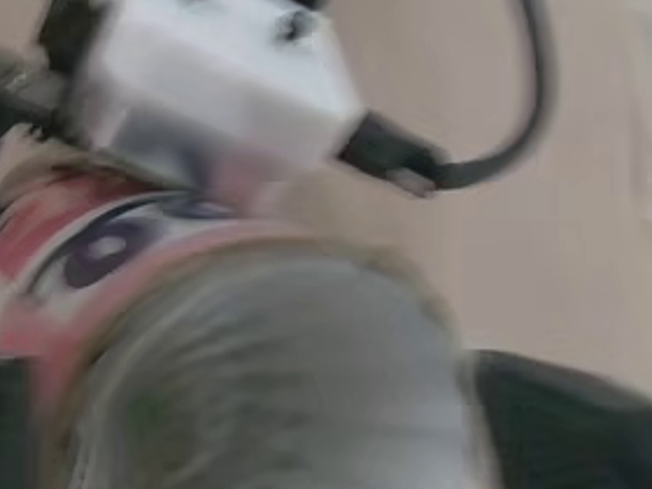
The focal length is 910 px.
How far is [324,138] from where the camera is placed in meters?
0.158

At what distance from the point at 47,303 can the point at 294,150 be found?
0.177 ft

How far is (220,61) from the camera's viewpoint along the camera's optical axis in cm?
15.1

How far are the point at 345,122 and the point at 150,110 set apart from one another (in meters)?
0.033

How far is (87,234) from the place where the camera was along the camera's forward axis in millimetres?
138

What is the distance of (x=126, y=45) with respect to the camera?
14.7cm

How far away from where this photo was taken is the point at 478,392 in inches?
4.42

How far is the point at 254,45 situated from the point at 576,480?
100mm

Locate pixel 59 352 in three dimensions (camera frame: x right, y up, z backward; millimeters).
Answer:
(-33, -13, -107)

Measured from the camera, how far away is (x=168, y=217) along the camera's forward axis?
0.444ft

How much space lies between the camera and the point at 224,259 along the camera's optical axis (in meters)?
0.111

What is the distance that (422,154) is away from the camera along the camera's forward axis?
0.624 feet

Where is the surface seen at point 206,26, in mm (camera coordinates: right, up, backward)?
(-21, 37, -155)

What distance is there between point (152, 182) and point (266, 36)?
3.3 cm

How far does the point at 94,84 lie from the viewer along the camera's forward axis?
152mm

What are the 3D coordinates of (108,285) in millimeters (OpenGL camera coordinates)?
(-28, -5, -114)
